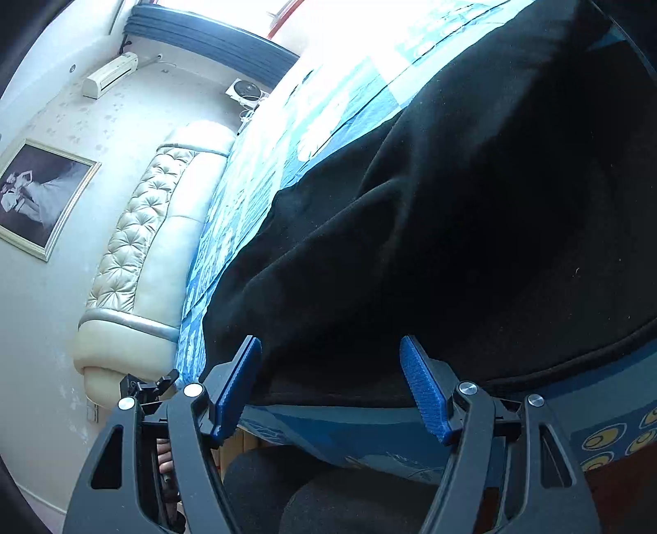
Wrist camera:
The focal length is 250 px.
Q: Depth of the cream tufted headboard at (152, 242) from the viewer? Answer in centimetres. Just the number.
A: 105.7
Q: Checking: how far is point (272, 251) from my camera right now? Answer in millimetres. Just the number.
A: 256
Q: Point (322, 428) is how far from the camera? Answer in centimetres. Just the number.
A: 17.4
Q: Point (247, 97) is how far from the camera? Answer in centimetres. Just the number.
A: 202.9
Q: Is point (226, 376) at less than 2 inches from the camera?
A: no
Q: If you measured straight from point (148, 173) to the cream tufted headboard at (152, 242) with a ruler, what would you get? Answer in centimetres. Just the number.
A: 57.8
